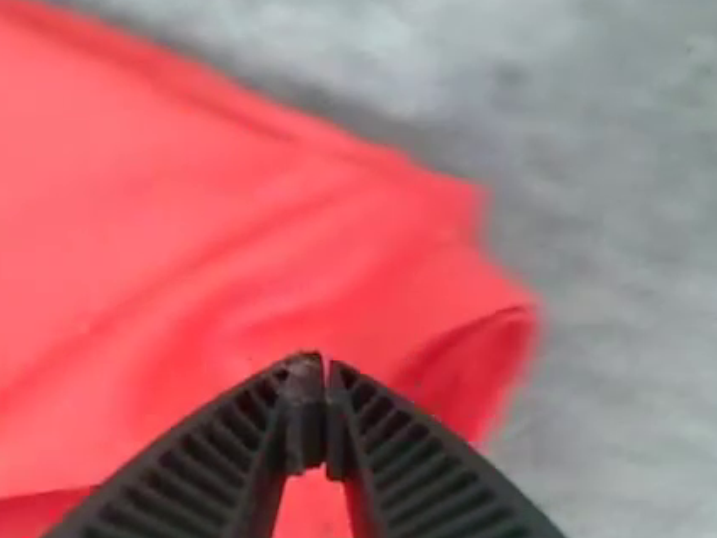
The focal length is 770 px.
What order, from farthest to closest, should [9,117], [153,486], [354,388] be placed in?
[9,117]
[354,388]
[153,486]

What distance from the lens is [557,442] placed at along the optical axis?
22.7 cm

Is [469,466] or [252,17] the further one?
[252,17]

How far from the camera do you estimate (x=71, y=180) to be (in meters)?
0.181

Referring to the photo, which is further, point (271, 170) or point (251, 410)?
point (271, 170)

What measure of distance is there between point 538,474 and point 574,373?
1.29 inches

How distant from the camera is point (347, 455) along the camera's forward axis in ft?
0.374

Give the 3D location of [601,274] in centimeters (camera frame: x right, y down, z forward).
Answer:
(6.8, 0.2, 21.5)

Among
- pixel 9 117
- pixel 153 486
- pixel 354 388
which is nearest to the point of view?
pixel 153 486

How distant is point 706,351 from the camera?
22.5cm

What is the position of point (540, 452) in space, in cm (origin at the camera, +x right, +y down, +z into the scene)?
(5.3, 5.4, 22.8)

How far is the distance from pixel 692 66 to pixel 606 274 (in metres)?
0.060

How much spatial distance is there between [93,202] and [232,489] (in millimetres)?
106

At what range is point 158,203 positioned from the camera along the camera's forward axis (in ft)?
0.606

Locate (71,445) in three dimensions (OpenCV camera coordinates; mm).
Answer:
(-70, 43, 188)

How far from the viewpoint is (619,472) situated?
232mm

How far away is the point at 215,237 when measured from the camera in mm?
186

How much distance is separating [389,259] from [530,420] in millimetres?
72

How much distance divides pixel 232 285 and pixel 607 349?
0.109 metres

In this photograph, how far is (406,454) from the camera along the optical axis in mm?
105

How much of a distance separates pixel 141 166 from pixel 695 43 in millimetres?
146

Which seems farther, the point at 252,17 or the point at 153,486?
the point at 252,17

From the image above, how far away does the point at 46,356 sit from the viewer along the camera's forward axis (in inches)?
7.38
